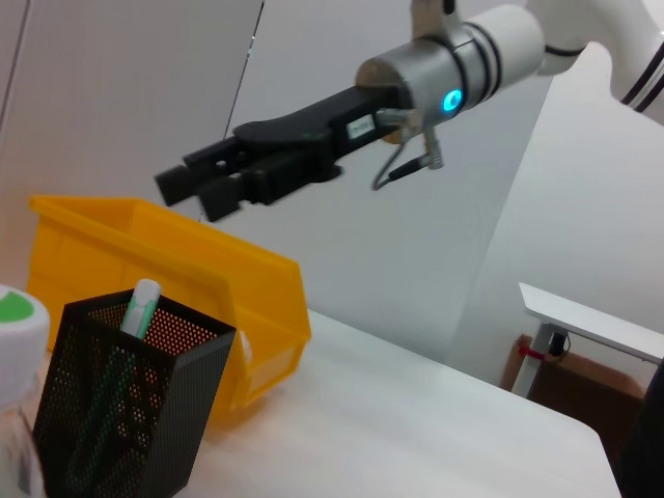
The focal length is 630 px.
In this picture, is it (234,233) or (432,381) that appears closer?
(432,381)

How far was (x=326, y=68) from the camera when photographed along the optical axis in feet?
2.91

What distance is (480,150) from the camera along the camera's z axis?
2.774 ft

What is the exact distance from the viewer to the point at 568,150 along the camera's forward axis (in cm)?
265.2

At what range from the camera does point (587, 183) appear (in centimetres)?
265.3

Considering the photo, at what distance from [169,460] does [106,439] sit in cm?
4.3

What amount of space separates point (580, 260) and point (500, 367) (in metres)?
0.58

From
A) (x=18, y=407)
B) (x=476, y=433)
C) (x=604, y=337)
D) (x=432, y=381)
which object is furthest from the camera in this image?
(x=604, y=337)

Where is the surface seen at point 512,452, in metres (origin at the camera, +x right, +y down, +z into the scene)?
(0.185, 0.200, 0.632)

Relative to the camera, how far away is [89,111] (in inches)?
24.25

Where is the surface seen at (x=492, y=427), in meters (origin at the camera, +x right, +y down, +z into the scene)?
(0.179, 0.189, 0.682)

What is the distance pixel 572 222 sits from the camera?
2.69m

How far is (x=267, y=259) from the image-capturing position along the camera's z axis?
0.58 m

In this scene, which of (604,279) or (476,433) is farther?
(604,279)

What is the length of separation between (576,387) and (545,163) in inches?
36.56

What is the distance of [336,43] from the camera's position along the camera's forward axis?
2.880 feet

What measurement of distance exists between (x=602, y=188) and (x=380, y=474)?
8.035 feet

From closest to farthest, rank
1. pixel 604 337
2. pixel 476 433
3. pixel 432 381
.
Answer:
1. pixel 476 433
2. pixel 432 381
3. pixel 604 337

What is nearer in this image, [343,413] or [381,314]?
[343,413]

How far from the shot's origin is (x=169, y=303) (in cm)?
40.1

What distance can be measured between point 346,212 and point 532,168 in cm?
200.1

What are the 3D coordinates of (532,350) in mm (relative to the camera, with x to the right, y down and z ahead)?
(722, 343, 2214)

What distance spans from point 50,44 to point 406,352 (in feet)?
1.81
